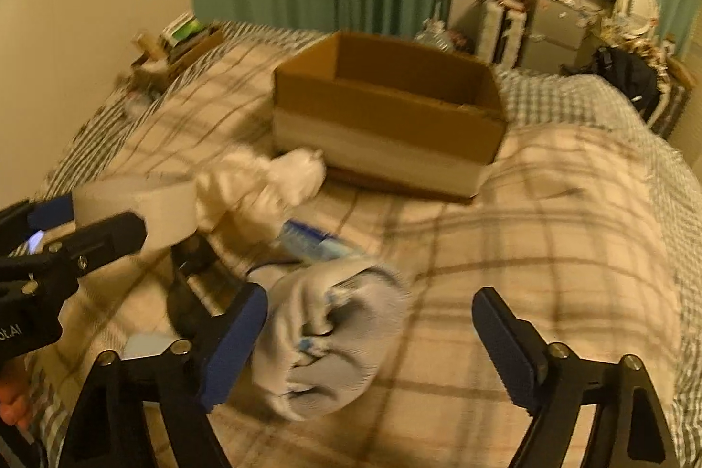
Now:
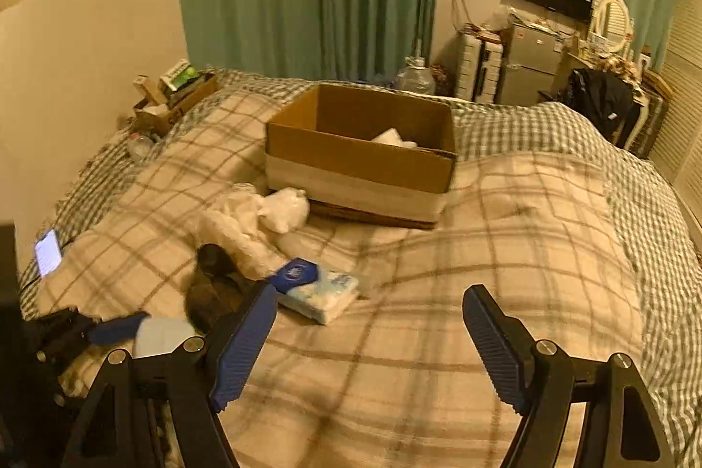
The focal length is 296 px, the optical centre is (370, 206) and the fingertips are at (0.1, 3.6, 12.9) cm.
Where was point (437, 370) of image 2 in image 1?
[494, 401]
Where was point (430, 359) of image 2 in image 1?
[486, 385]
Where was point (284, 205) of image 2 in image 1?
[296, 170]
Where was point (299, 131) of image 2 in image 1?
[314, 81]
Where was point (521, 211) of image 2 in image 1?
[571, 193]
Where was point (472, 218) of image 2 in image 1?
[516, 195]
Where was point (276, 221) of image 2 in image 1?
[285, 190]
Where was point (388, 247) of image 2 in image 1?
[421, 227]
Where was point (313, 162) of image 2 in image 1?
[330, 118]
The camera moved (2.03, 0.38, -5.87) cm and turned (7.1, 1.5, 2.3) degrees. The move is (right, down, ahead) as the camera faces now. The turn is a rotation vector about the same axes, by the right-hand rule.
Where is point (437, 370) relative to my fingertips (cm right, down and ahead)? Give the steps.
In image 1: (494, 401)
Lens distortion: too large to triangulate
Estimated depth ≈ 16.1 cm
Right of the camera ≈ 4.2 cm
Down from the camera ≈ 10.3 cm
From the fingertips = (right, down, depth) - fingertips = (4.2, 10.3, 16.1) - (0.1, 3.6, 12.9) = (4.1, 6.7, 3.2) cm
Between the fingers? no
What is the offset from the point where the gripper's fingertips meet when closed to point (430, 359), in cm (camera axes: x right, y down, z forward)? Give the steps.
In image 1: (486, 385)
Lens distortion: too large to triangulate
Estimated depth ≈ 16.9 cm
Right of the camera ≈ 3.8 cm
Down from the camera ≈ 9.8 cm
From the fingertips = (right, down, depth) - fingertips = (3.8, 9.8, 16.9) - (0.1, 3.6, 12.9) = (3.7, 6.2, 4.0) cm
Between the fingers? no
